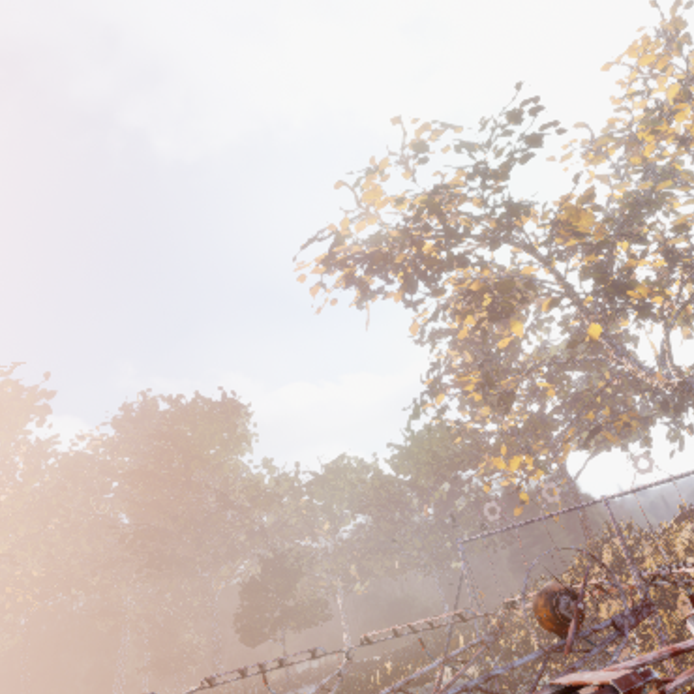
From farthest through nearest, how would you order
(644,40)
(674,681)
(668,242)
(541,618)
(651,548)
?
1. (644,40)
2. (651,548)
3. (668,242)
4. (541,618)
5. (674,681)

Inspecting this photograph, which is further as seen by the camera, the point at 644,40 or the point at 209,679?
the point at 644,40

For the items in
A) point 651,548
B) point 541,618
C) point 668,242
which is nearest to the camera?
point 541,618

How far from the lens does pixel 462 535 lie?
62.2 metres

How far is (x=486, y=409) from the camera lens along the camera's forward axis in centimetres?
5514

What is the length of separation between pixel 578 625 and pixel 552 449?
54.5 metres

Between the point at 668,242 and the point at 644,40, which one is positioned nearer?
the point at 668,242

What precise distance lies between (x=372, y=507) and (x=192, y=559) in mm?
17531

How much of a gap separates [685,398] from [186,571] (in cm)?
4369

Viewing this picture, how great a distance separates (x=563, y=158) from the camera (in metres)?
33.8

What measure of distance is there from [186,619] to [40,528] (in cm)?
1809

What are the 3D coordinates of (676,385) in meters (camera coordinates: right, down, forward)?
(17.38, 1.81, 31.67)

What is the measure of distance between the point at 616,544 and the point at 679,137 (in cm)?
2474

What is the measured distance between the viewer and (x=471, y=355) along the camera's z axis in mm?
60545

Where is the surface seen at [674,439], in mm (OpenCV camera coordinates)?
(22970, 6185, 42539)

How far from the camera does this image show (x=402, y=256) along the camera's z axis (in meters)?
29.4

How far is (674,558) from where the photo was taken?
93.9 ft

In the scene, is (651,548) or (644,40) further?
(644,40)

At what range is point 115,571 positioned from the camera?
7834 centimetres

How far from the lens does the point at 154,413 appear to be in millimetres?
81454

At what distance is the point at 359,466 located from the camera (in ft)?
244

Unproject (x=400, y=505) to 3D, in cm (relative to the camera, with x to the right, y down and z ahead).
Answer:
(556, 1555, 6306)

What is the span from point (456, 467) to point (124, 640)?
4781 centimetres
